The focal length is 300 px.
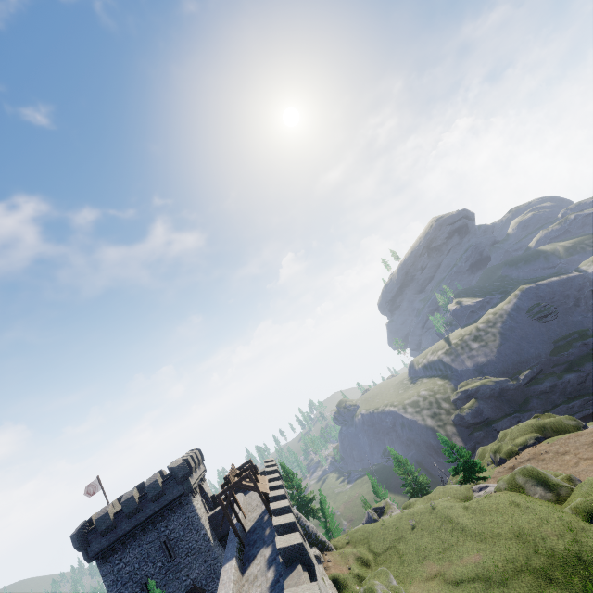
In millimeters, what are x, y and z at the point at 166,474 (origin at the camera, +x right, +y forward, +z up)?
(-17659, 40219, -24194)

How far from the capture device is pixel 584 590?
19516mm

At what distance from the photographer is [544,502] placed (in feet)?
89.5

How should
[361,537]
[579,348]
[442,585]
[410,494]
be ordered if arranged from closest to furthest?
[442,585] < [361,537] < [410,494] < [579,348]

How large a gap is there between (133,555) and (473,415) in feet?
256

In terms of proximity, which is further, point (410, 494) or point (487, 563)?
point (410, 494)

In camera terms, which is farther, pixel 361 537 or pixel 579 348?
pixel 579 348

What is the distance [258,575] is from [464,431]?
7953 centimetres

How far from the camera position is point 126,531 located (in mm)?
29781

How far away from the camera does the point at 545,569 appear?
21828 mm

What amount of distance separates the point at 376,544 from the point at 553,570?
59.2 ft

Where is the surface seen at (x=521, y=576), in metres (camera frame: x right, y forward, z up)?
(16.89, 22.28, -21.06)

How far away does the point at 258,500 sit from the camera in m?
31.4

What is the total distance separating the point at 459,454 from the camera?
42.4 m

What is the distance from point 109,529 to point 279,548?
25.1m

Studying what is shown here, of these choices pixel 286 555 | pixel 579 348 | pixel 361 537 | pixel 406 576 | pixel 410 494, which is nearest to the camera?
pixel 286 555

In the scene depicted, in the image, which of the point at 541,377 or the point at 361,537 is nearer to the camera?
the point at 361,537

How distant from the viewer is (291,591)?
1138cm

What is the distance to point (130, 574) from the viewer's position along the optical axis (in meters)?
29.1

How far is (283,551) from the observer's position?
14906 mm

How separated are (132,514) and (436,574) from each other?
29486 mm

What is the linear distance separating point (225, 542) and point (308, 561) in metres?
24.5

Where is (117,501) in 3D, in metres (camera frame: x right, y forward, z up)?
(-22.60, 37.38, -25.87)
